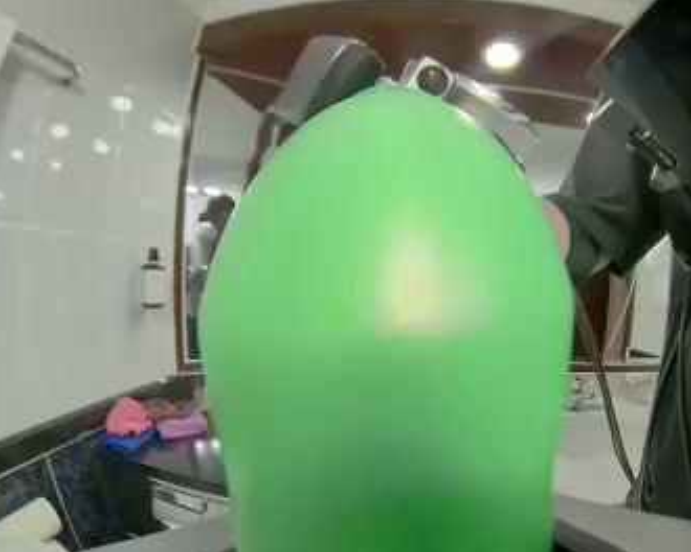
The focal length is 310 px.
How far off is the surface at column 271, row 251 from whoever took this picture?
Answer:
~65mm
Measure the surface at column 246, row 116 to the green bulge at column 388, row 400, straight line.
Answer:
~1505mm
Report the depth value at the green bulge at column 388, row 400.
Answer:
~52mm
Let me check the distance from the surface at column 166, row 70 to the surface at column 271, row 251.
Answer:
~1174mm
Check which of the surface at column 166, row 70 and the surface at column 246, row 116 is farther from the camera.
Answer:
the surface at column 246, row 116
